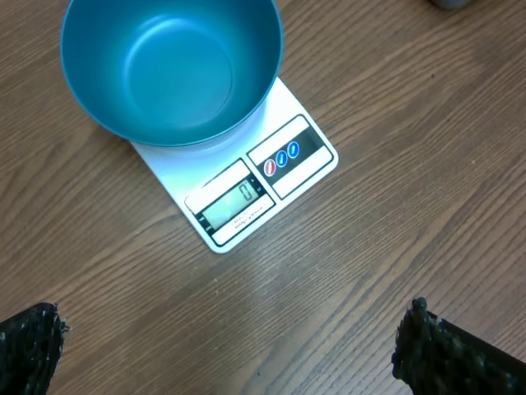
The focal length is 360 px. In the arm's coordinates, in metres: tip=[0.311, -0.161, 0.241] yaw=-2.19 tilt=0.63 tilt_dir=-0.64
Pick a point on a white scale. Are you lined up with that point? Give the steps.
White scale: at (232, 177)
Spot straight below the gripper: (230, 279)
Gap right in the picture ≈ 0.001 m
Gap up in the picture ≈ 0.095 m
Picture right, in the arm's axes = (cos(yaw), sin(yaw)) = (cos(-2.19), sin(-2.19)) = (-0.580, -0.814)
Picture up, in the arm's axes = (-sin(yaw), cos(yaw)) = (0.814, -0.580)
Move = gap right × picture right + gap up × picture up = 0.001 × (-0.580, -0.814) + 0.095 × (0.814, -0.580) = (0.077, -0.056) m
New position = tip + move = (0.311, -0.161) + (0.077, -0.056) = (0.388, -0.217) m
Distance to move = √(0.077² + (-0.056)²) = 0.095 m
Lined up (within 0.02 m)? 0.095 ≥ 0.02, so no
